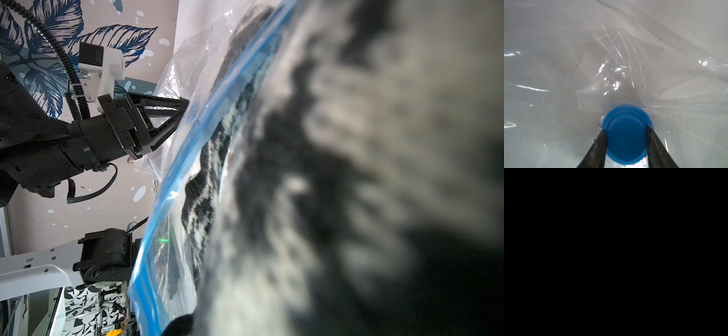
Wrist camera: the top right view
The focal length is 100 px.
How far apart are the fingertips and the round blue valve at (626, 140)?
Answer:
0.9 cm
